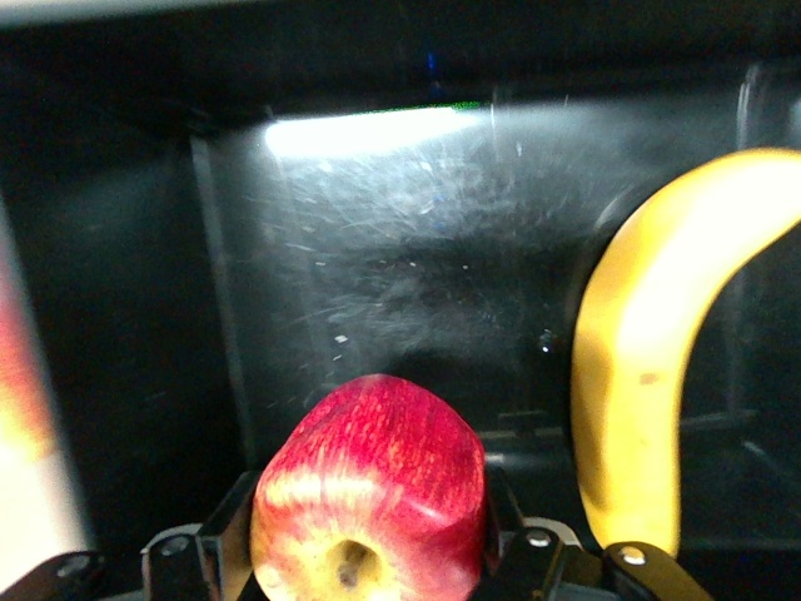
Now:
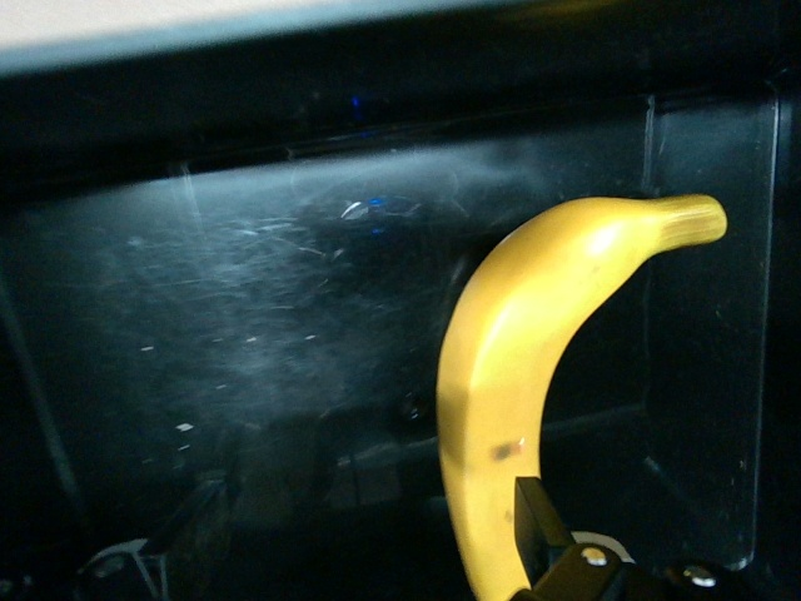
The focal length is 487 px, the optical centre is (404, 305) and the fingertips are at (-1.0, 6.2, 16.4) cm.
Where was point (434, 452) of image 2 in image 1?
[561, 385]
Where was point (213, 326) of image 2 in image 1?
[380, 248]
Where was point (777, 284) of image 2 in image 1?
out of view
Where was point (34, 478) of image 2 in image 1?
[216, 368]
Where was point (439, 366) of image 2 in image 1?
[585, 301]
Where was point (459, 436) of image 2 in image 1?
[608, 359]
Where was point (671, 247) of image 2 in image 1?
out of view
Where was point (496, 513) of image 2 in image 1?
[632, 437]
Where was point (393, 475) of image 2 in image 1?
[519, 405]
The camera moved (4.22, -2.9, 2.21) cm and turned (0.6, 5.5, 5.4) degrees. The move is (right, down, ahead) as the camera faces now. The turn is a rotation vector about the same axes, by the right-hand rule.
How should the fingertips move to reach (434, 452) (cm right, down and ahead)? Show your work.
Same point in image 1: (561, 385)
Lens distortion: small
With the camera's turn undone = (561, 385) rotated by (-0.6, -5.5, -5.4) degrees = (518, 375)
Parallax in x = 518 - 434 = 84 px
Pixels from centre = 518 - 404 = 114 px
Depth = (focal length * move right - pixels from centre * move ahead) / parallax = (487 * 4.22 - 114 * 2.21) / 84 = (2055.14 - 251.94) / 84 = 1803.2 / 84 = 21.5 cm
Right of the camera = (x - centre x) * depth / focal length = (434 - 404) * 21.5 / 487 = 1.3 cm
Down from the camera = (y - centre y) * depth / focal length = (452 - 305) * 21.5 / 487 = 6.5 cm
From the fingertips = (right, down, depth) - fingertips = (1.3, 6.5, 21.5) - (-1.0, 6.2, 16.4) = (2.3, 0.3, 5.1) cm
Between the fingers? no
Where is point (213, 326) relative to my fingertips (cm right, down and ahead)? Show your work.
Same point in image 1: (380, 248)
Lens distortion: small
With the camera's turn undone = (380, 248) rotated by (-0.6, -5.5, -5.4) degrees = (328, 257)
Parallax in x = 328 - 213 = 115 px
Pixels from centre = 328 - 404 = -76 px
Depth = (focal length * move right - pixels from centre * move ahead) / parallax = (487 * 4.22 - (-76) * 2.21) / 115 = (2055.14 - (-167.96)) / 115 = 2223.1 / 115 = 19.3 cm
Right of the camera = (x - centre x) * depth / focal length = (213 - 404) * 19.3 / 487 = -7.6 cm
Down from the camera = (y - centre y) * depth / focal length = (326 - 305) * 19.3 / 487 = 0.8 cm
From the fingertips = (right, down, depth) - fingertips = (-7.6, 0.8, 19.3) - (-1.0, 6.2, 16.4) = (-6.6, -5.4, 2.9) cm
Between the fingers? no
